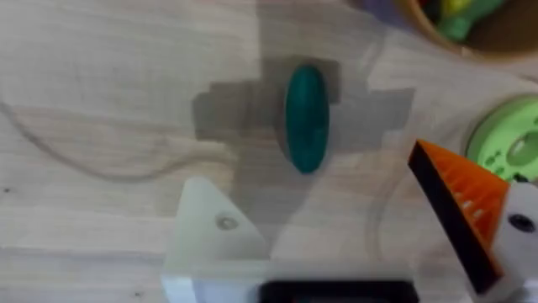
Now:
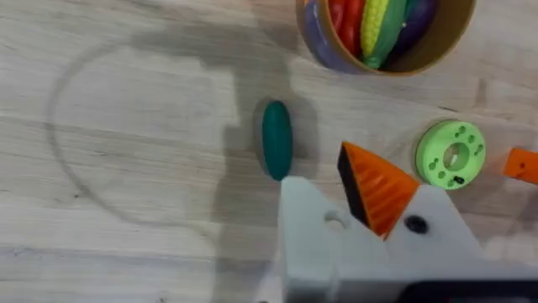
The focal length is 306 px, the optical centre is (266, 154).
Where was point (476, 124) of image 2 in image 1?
out of view
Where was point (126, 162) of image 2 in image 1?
[73, 141]
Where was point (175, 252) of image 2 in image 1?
[149, 247]
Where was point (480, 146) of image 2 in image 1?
out of view
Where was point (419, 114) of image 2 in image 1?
[489, 88]
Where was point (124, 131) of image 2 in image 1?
[65, 99]
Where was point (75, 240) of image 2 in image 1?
[20, 233]
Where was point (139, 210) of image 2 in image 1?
[98, 201]
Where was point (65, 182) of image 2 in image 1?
out of view
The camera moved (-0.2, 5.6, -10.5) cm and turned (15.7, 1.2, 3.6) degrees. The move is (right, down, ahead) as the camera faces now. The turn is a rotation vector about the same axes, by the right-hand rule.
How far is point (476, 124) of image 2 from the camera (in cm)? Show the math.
Match in image 1: out of view, so can't triangulate
Depth by eye ≈ 40.9 cm
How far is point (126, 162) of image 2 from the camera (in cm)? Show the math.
Match in image 1: (73, 141)
Lens distortion: small
Corrected for the turn = (73, 141) rotated by (-15.7, -1.2, -3.6) degrees = (60, 240)
Parallax in y = 240 - 162 = 78 px
Pixels from centre = 240 - 154 = 86 px
Depth = (focal length * move down - pixels from centre * move ahead) / parallax = (306 * 5.6 - 86 * (-10.5)) / 78 = (1713.6 - (-903)) / 78 = 2616.6 / 78 = 33.5 cm
